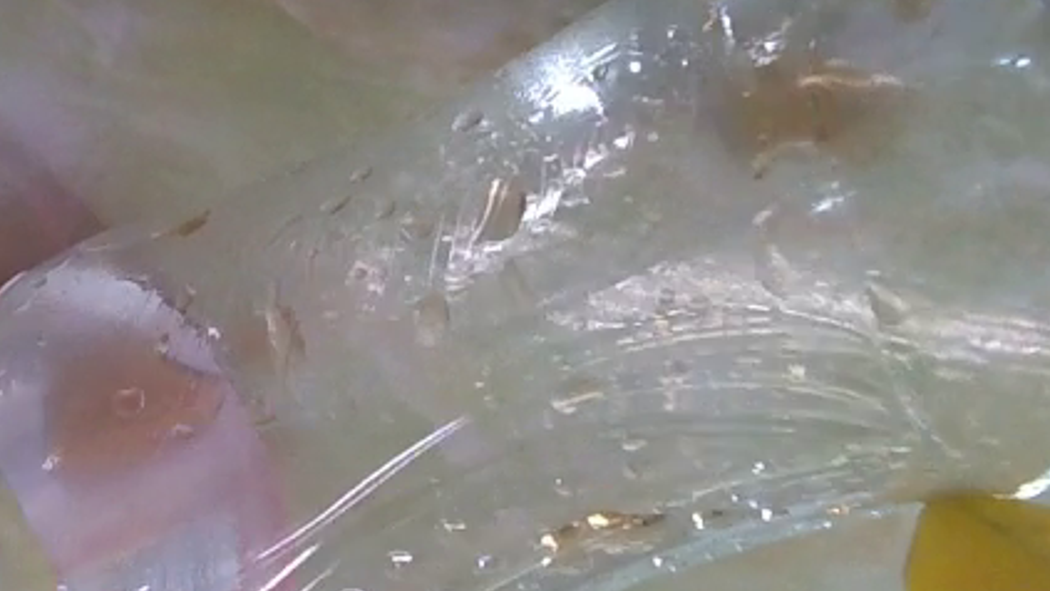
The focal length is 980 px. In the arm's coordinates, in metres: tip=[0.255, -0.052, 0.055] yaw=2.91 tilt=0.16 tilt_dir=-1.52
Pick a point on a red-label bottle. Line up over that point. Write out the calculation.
Red-label bottle: pixel (614, 296)
Going straight down, the gripper lands at: (438, 326)
Offset right in the image ≈ 0.023 m
Offset up in the image ≈ 0.002 m
Image right, in the arm's axes = (cos(yaw), sin(yaw)) = (cos(2.91), sin(2.91)) = (-0.973, 0.230)
Image up, in the arm's axes = (-sin(yaw), cos(yaw)) = (-0.230, -0.973)
Move = offset right × image right + offset up × image up = 0.023 × (-0.973, 0.230) + 0.002 × (-0.230, -0.973) = (-0.023, 0.003) m
Goal = tip + move = (0.255, -0.052) + (-0.023, 0.003) = (0.232, -0.049) m
Length of the move = √((-0.023)² + 0.003²) = 0.023 m
Lined up before the move (within 0.02 m)? 0.023 ≥ 0.02, so no
